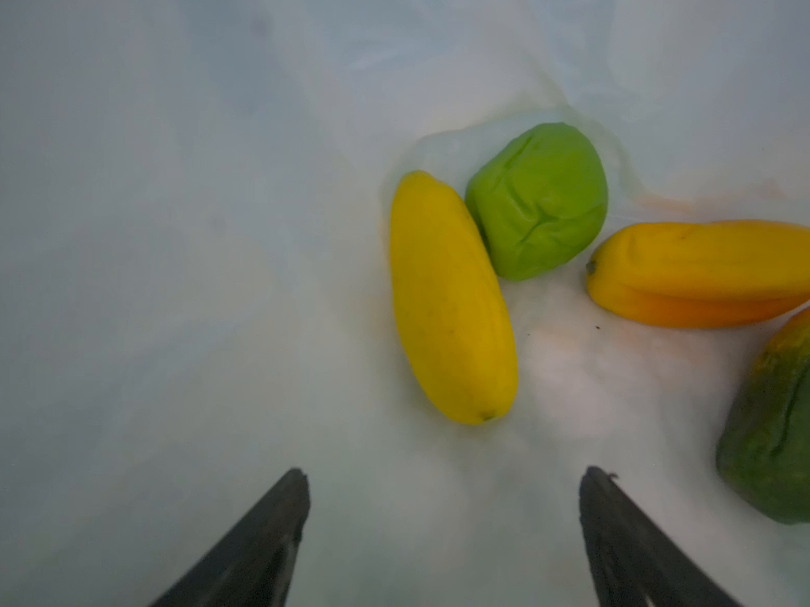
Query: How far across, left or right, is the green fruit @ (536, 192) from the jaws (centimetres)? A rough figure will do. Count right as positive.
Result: 5
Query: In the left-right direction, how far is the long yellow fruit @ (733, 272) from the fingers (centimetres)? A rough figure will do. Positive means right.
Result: 14
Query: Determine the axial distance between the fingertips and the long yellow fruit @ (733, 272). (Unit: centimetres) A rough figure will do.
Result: 9
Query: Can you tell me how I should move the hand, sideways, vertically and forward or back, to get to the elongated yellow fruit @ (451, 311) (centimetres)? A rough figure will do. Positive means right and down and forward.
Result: (1, -1, 7)
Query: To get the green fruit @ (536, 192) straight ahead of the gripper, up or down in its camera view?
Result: up
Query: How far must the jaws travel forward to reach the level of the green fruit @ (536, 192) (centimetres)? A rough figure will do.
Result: 10
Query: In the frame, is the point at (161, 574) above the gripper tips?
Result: no
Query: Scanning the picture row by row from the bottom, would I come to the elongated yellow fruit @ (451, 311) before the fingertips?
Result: no
